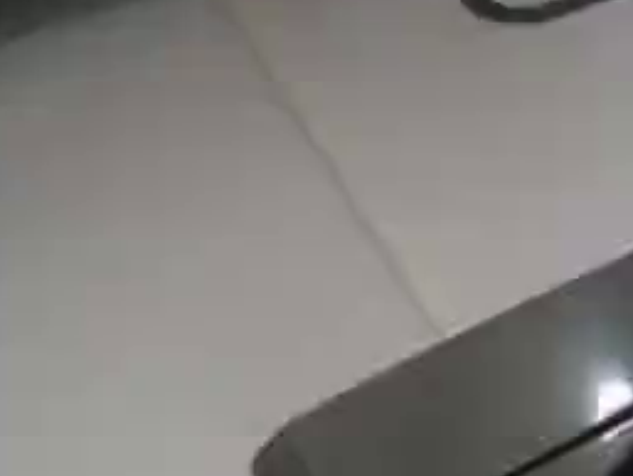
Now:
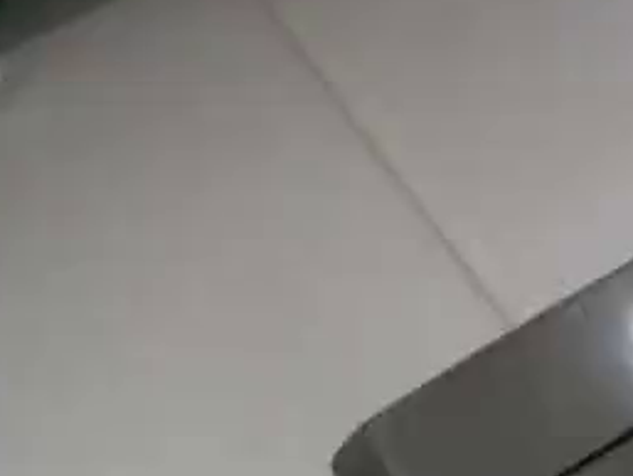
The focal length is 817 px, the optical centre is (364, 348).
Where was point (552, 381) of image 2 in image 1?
[486, 392]
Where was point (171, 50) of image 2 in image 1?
[144, 67]
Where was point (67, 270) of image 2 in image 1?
[13, 273]
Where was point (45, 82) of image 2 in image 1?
[13, 86]
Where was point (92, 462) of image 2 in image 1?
[16, 470]
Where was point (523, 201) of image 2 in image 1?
[480, 242]
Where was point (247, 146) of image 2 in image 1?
[211, 167]
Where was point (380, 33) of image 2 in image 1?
[354, 69]
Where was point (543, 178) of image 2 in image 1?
[501, 223]
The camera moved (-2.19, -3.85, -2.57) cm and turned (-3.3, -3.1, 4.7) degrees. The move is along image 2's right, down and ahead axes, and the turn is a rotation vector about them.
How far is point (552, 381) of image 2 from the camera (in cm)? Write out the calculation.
In image 1: (486, 392)
Lens distortion: small
With the camera's turn undone = (486, 392) rotated by (3.3, 3.1, -4.7) degrees = (533, 333)
Shift in y = 333 - 381 = -48 px
Pixels from centre = 333 - 348 = -15 px
Depth = (focal length * move down - pixels from centre * move ahead) / shift = (817 * (-3.85) - (-15) * (-2.57)) / (-48) = (-3145.45 - 38.55) / (-48) = -3184 / (-48) = 66.3 cm
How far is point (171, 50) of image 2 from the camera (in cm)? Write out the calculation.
In image 1: (144, 67)
Lens distortion: small
With the camera's turn undone = (144, 67) rotated by (3.3, 3.1, -4.7) degrees = (162, 35)
Shift in y = 35 - 50 = -15 px
Pixels from centre = 35 - 348 = -313 px
Depth = (focal length * move down - pixels from centre * move ahead) / shift = (817 * (-3.85) - (-313) * (-2.57)) / (-15) = (-3145.45 - 804.41) / (-15) = -3949.86 / (-15) = 263.3 cm
